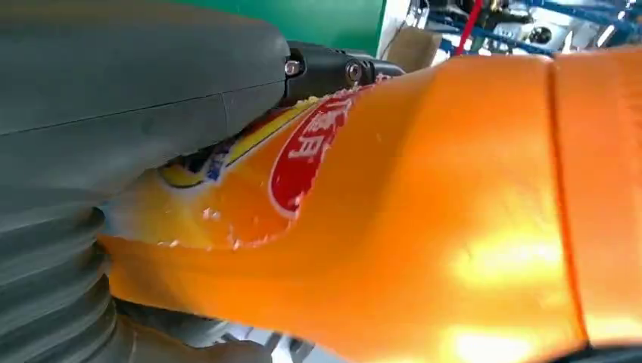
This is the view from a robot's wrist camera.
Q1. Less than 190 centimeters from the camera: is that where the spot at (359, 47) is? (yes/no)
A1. Yes

